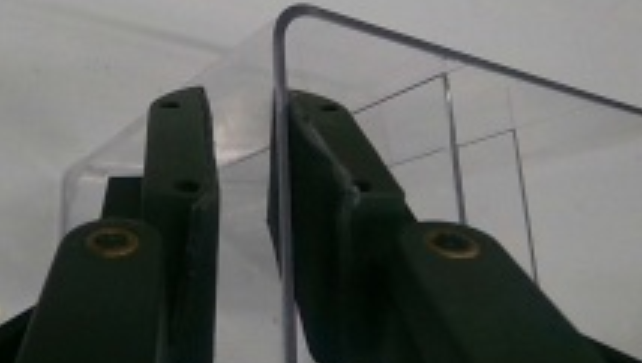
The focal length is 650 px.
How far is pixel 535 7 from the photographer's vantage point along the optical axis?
342 millimetres

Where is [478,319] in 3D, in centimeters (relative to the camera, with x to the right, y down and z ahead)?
(1.5, 1.3, 6.7)

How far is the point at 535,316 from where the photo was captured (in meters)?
0.069

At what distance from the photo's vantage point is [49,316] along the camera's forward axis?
6.0 cm

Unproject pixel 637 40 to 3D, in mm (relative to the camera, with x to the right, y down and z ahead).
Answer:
(175, -81, 400)

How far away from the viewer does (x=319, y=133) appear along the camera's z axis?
98 millimetres

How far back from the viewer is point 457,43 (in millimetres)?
296

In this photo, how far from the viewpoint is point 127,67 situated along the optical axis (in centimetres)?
19.2

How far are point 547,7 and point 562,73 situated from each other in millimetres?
35

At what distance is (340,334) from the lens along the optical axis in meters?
0.086

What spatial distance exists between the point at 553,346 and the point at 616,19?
370mm

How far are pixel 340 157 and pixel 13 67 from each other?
4.70 inches

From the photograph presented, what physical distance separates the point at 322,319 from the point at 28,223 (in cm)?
10.8

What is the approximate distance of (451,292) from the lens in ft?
0.232

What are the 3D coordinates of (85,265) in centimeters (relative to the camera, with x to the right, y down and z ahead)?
(-2.5, 0.9, 6.8)

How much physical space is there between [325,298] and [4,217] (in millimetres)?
109

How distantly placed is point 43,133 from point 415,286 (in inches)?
5.23

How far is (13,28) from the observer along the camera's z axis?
0.559 ft
